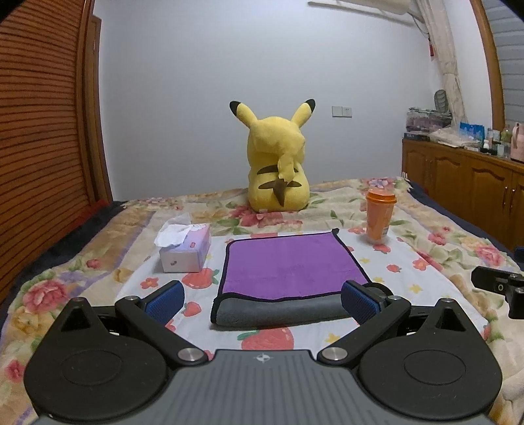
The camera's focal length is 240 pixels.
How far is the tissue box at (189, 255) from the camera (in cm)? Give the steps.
True size ≈ 7.3 cm
Endpoints: (183, 241), (196, 272)
Apparent size = √((196 − 183)² + (272 − 241)²) = 34 px
Depth = focal length × true size / apparent size = 240 × 7.3 / 34 = 51.5 cm
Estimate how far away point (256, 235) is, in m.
0.675
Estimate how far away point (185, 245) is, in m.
0.511
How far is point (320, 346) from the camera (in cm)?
31.7
